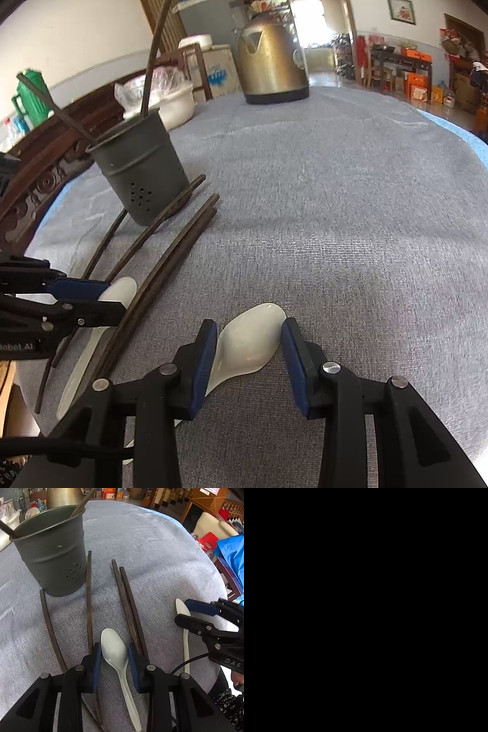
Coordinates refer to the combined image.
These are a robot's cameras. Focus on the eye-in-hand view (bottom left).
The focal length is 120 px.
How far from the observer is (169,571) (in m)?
0.204

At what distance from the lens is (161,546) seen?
239mm

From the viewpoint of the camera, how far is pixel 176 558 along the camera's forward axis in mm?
230

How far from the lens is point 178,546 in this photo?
25.9cm

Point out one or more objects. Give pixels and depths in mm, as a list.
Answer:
- grey tablecloth [151, 553]: 216 mm
- grey metal cup [54, 550]: 83 mm
- white spoon [114, 651]: 116 mm

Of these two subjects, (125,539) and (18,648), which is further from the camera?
(125,539)

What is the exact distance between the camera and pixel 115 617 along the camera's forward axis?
14.6cm

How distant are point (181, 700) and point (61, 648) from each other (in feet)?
0.434

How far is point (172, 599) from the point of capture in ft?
0.577

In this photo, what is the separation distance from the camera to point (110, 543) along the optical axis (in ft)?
0.688

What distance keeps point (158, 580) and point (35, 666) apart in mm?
226

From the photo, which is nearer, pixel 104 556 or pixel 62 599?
pixel 62 599

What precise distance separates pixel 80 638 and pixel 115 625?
0.150ft

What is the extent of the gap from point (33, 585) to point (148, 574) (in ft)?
0.641

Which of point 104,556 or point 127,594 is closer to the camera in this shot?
point 127,594

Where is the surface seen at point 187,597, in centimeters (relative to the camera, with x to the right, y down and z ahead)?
(12.0, -2.5, 18.5)

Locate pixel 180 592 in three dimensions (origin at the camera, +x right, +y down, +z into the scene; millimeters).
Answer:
(105, -32, 186)

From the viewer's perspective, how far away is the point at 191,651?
0.146m
